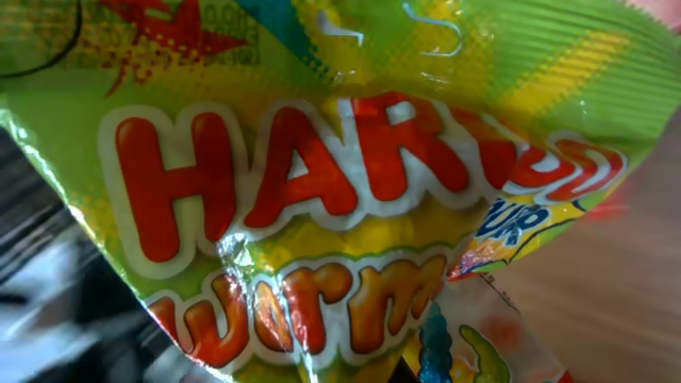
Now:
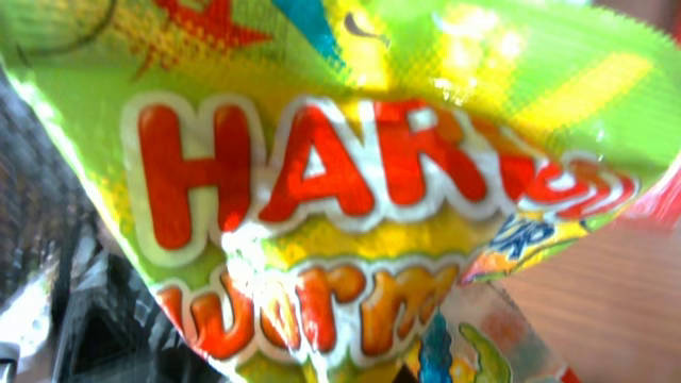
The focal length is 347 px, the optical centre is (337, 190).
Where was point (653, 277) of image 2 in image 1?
[584, 270]
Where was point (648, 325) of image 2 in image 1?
[582, 313]
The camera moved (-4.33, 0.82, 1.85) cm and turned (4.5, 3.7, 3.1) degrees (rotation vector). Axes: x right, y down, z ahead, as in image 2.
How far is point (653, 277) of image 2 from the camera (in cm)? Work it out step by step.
Same point in image 1: (584, 270)
Lens distortion: small
Corrected for the turn = (584, 270) rotated by (-4.5, -3.7, -3.1) degrees = (561, 282)
Disparity in x = 561 - 653 = -92 px
Pixels from centre = 561 - 337 = 224 px
Depth = (focal length × move right - pixels from centre × move ahead) / disparity = (347 × (-4.33) - 224 × 1.85) / (-92) = (-1502.51 - 414.4) / (-92) = -1916.91 / (-92) = 20.8 cm
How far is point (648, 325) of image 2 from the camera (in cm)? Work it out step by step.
Same point in image 1: (582, 313)
Lens distortion: small
Corrected for the turn = (582, 313) rotated by (-4.5, -3.7, -3.1) degrees = (563, 326)
Disparity in x = 563 - 648 = -85 px
Pixels from centre = 563 - 337 = 226 px
Depth = (focal length × move right - pixels from centre × move ahead) / disparity = (347 × (-4.33) - 226 × 1.85) / (-85) = (-1502.51 - 418.1) / (-85) = -1920.61 / (-85) = 22.6 cm
